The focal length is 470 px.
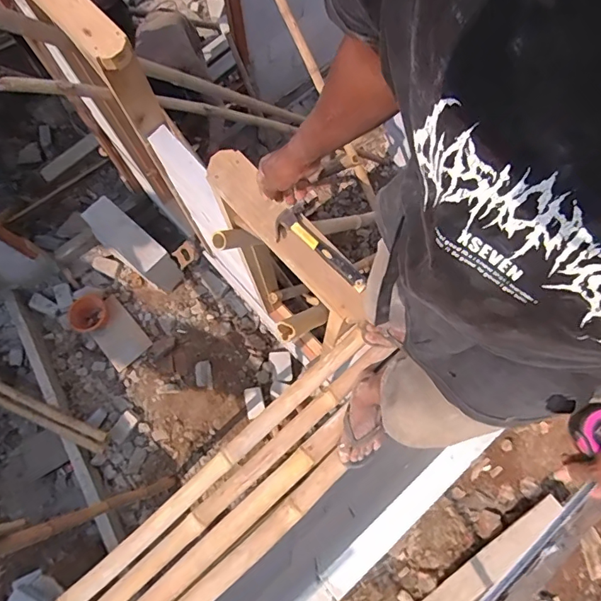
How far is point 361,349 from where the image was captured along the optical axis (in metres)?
1.37

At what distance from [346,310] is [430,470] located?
0.58 meters

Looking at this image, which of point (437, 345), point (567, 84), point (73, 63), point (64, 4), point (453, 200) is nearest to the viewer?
point (567, 84)

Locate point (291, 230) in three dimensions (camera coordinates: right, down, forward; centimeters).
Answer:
(-2.0, -16.5, 110.5)

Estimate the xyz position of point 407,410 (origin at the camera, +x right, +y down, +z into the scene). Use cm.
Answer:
(17.4, 17.9, 76.7)

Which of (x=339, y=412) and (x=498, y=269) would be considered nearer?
(x=498, y=269)

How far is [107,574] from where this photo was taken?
1198mm

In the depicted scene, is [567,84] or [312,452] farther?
[312,452]

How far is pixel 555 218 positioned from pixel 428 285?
5.15 inches

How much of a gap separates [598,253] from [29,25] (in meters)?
1.77

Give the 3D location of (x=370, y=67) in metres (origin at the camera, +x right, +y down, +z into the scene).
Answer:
(0.069, -0.232, 0.463)

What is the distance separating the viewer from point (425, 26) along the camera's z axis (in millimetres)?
240

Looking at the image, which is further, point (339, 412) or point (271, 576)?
point (271, 576)

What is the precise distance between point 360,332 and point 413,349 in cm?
77.0

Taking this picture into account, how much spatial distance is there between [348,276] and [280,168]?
432mm

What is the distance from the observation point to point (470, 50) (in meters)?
0.22

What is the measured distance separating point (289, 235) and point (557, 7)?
0.94m

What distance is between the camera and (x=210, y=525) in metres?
1.23

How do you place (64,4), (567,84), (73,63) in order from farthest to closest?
(73,63) → (64,4) → (567,84)

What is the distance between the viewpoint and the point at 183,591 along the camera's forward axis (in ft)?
3.90

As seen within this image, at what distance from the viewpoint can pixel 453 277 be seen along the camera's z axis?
320 millimetres

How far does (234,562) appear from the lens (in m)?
1.20

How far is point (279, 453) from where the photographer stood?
1.28 m
